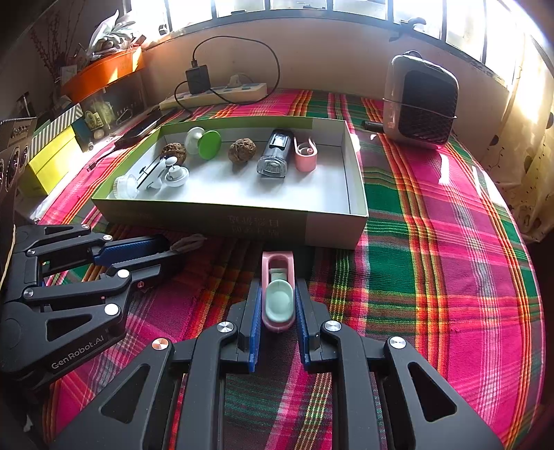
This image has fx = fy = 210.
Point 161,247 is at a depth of 0.142 m.
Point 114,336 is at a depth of 0.068 m.
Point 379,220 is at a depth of 0.161 m.
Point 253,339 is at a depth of 0.073 m.
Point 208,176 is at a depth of 0.205 m.
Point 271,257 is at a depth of 0.119 m.
